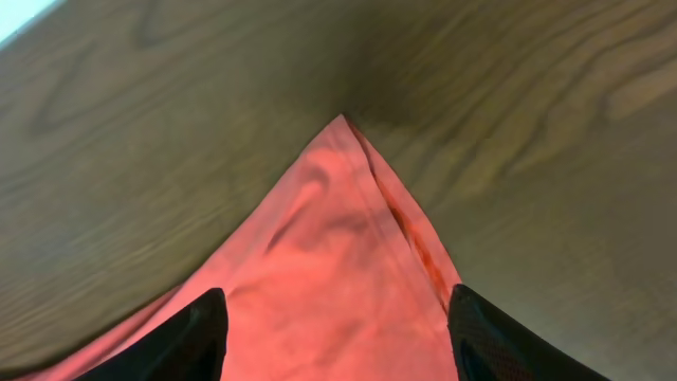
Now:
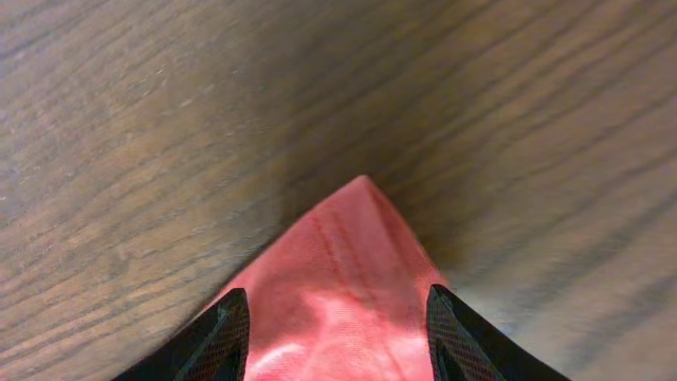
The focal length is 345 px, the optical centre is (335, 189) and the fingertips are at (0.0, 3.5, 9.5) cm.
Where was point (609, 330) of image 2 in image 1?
[457, 174]
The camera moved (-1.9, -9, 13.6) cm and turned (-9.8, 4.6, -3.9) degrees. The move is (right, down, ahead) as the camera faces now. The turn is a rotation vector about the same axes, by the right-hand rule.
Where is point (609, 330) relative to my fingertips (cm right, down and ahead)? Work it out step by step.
Match in image 1: (457, 174)
Lens distortion: small
With the camera's turn undone = (457, 174) rotated by (9.8, -4.6, 3.9) degrees = (431, 122)
Disparity in y = 122 - 330 = -208 px
Pixels from centre = 122 - 189 = -67 px
Depth = (focal length × move down - pixels from centre × move ahead) / disparity = (345 × (-9) - (-67) × 13.6) / (-208) = (-3105 - (-911.2)) / (-208) = -2193.8 / (-208) = 10.5 cm
Right of the camera ≈ 8.5 cm
Down from the camera ≈ 4.4 cm
From the fingertips = (right, down, depth) - fingertips = (8.5, 4.4, 10.5) - (0.0, 3.5, 9.5) = (8.5, 0.9, 1.0) cm
If I closed now, would that point be between the fingertips? no
